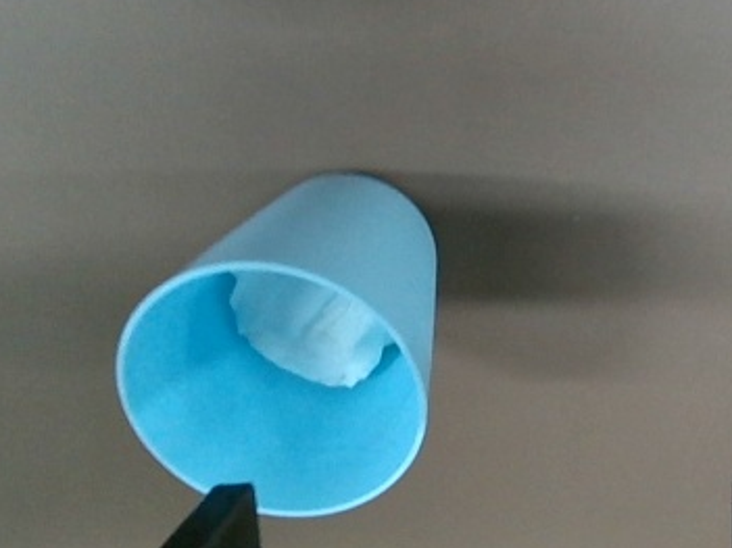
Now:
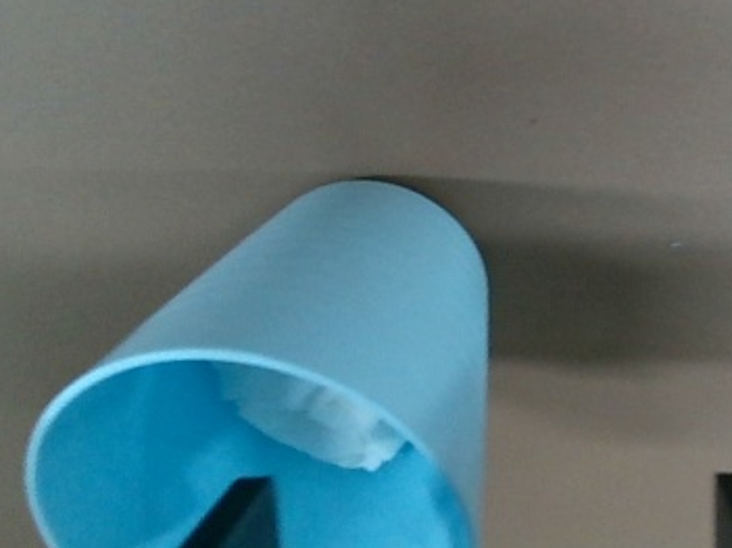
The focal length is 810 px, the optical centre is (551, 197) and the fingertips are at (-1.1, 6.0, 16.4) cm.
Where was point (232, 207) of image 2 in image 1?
[240, 197]
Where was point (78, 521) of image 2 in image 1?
[152, 412]
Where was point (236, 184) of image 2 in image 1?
[244, 179]
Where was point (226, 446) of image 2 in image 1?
[245, 363]
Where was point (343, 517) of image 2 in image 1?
[332, 419]
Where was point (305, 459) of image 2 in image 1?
[301, 380]
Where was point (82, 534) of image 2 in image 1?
[156, 420]
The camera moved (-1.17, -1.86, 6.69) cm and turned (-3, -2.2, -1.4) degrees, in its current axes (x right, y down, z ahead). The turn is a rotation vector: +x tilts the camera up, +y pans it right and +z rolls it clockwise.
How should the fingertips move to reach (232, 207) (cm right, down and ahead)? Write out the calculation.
Match in image 1: (240, 197)
Lens distortion: small
Without the rotation = (240, 197) rotated by (3, 2.2, 1.4) degrees = (275, 148)
Parallax in y = 148 − 207 = -59 px
Pixels from centre = 148 − 197 = -49 px
Depth = (focal length × move down − pixels from centre × move ahead) ÷ parallax = (810 × (-1.86) − (-49) × 6.69) ÷ (-59) = (-1506.6 − (-327.81)) ÷ (-59) = -1178.79 ÷ (-59) = 20.0 cm
Right of the camera = (x − centre x) × depth ÷ focal length = (232 − 551) × 20.0 ÷ 810 = -7.9 cm
Down from the camera = (y − centre y) × depth ÷ focal length = (207 − 197) × 20.0 ÷ 810 = 0.2 cm
Offset = (right, down, depth) − fingertips = (-7.9, 0.2, 20.0) − (-1.1, 6.0, 16.4) = (-6.8, -5.8, 3.6) cm
Between the fingers? no
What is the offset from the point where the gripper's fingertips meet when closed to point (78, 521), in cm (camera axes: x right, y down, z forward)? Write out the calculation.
Match in image 1: (152, 412)
Lens distortion: small
Without the rotation = (152, 412) rotated by (3, 2.2, 1.4) degrees = (190, 355)
Parallax in y = 355 − 521 = -166 px
Pixels from centre = 355 − 197 = 158 px
Depth = (focal length × move down − pixels from centre × move ahead) ÷ parallax = (810 × (-1.86) − 158 × 6.69) ÷ (-166) = (-1506.6 − 1057.02) ÷ (-166) = -2563.62 ÷ (-166) = 15.4 cm
Right of the camera ≈ -9.1 cm
Down from the camera ≈ 6.3 cm
Offset = (right, down, depth) − fingertips = (-9.1, 6.3, 15.4) − (-1.1, 6.0, 16.4) = (-8.0, 0.3, -1.0) cm
Between the fingers? no
